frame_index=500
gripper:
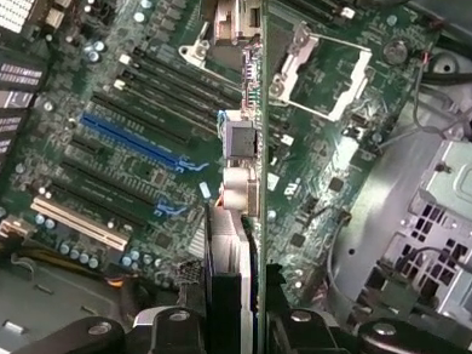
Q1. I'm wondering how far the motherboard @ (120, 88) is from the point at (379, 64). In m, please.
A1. 0.219 m

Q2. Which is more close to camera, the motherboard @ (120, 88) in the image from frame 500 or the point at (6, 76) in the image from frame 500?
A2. the point at (6, 76) in the image from frame 500

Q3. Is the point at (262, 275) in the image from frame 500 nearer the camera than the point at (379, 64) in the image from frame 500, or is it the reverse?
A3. the point at (262, 275) in the image from frame 500

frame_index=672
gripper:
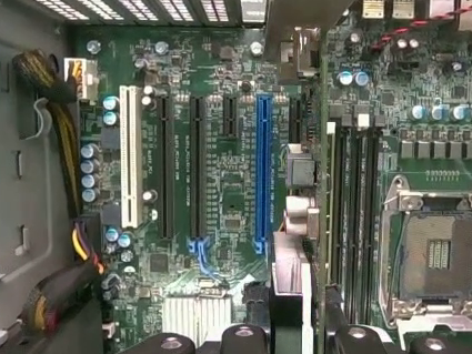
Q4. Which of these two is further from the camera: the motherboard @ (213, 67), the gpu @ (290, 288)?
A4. the motherboard

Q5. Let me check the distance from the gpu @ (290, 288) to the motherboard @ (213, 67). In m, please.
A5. 0.180 m

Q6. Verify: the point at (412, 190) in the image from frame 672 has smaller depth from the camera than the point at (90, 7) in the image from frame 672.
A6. no

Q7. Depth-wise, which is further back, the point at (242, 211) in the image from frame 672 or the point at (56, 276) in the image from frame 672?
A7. the point at (242, 211) in the image from frame 672

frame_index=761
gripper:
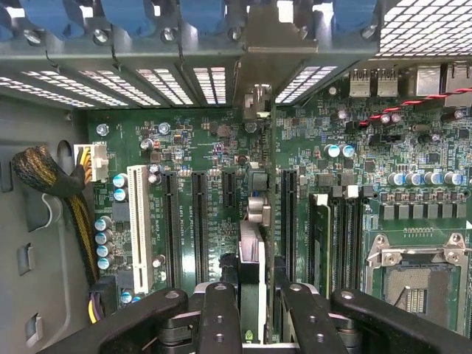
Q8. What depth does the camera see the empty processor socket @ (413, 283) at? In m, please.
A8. 0.209 m

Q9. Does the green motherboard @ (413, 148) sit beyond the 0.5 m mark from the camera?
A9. no

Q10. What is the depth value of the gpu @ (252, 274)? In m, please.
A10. 0.122 m

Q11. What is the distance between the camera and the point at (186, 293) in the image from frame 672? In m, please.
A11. 0.286 m

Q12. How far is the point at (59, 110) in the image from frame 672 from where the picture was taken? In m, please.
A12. 0.250 m

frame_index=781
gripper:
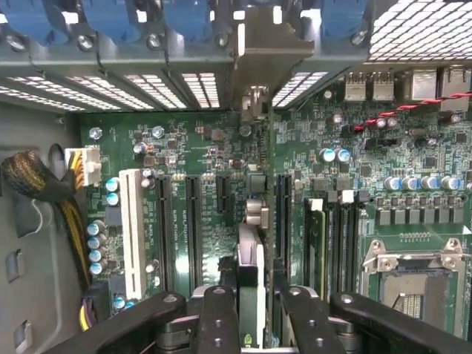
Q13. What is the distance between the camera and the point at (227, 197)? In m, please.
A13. 0.194 m

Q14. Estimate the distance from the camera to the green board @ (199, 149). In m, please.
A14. 0.197 m

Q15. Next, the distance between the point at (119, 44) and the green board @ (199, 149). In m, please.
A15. 0.114 m

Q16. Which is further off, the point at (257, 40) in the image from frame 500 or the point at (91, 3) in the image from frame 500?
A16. the point at (91, 3) in the image from frame 500

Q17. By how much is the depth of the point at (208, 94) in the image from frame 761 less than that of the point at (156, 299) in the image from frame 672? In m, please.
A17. 0.135 m

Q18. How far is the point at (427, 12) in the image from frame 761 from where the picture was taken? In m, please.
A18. 0.106 m

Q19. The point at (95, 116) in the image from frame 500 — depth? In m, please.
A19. 0.388 m

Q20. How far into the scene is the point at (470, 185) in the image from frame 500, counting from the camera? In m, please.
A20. 0.348 m

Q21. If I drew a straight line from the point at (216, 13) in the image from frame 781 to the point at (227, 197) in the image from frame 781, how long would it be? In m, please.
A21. 0.127 m

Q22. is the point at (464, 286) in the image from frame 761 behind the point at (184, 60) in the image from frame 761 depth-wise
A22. yes

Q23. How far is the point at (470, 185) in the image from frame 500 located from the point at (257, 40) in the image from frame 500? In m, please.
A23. 0.274 m

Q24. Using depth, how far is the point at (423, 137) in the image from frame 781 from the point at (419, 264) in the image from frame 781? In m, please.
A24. 0.091 m

